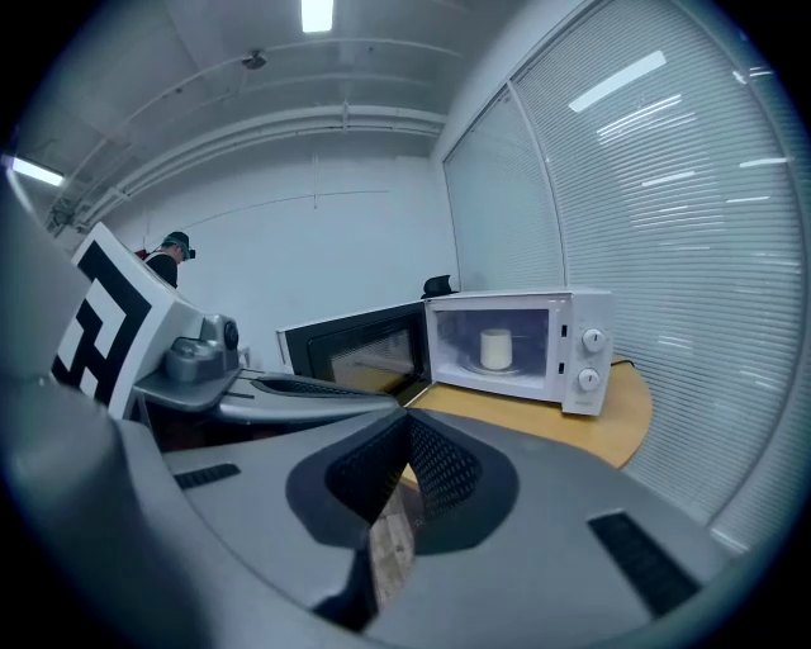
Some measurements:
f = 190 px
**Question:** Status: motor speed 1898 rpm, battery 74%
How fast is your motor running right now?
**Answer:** 1898 rpm

**Question:** Find the depth of the cup at (496, 347).
**Answer:** 18.7 inches.

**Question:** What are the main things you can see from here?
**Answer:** I can see an open microwave with a white cup inside, a wooden table, grey grippers, a black-and-white patterned tag, window blinds and a person in the background.

**Question:** Is the cup at (496, 347)'s width under 1.8 inches?
**Answer:** No.

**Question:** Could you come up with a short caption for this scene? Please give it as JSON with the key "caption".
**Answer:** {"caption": "A gripper facing an open white microwave with a pale cup inside"}

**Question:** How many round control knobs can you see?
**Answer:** Two knobs.

